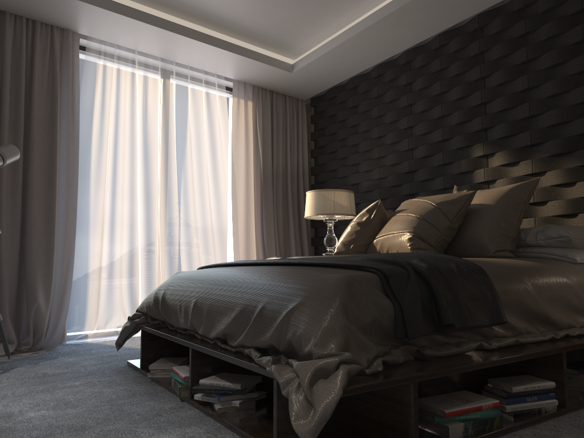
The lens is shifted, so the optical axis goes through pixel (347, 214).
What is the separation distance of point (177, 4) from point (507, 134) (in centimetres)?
277

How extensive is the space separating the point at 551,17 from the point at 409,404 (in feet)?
9.55

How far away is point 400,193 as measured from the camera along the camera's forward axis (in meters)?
4.50

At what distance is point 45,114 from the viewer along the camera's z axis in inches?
152

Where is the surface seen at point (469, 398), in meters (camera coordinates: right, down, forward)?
(0.44, 0.67, 1.81)

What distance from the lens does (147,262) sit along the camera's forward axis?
14.5 ft

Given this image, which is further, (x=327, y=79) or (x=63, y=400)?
(x=327, y=79)

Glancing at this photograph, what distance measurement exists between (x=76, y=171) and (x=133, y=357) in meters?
1.63

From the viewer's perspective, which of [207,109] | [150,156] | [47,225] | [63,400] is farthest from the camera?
[207,109]

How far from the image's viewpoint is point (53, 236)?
373cm

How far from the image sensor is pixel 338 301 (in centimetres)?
158

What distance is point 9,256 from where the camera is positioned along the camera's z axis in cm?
355

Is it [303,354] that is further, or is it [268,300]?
[268,300]

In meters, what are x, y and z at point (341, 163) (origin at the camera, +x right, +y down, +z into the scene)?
(-0.05, -0.52, 5.25)

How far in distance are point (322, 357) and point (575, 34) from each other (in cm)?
280

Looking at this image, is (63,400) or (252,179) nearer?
(63,400)

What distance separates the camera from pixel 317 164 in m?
5.57

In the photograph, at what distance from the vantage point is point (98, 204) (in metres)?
4.12

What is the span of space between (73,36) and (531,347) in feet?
13.6

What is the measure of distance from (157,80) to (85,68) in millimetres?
605

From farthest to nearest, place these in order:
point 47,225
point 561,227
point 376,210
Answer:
point 47,225, point 376,210, point 561,227

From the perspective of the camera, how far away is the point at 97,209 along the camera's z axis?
13.5ft

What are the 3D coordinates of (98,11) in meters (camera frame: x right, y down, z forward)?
(-1.86, -1.52, 3.75)
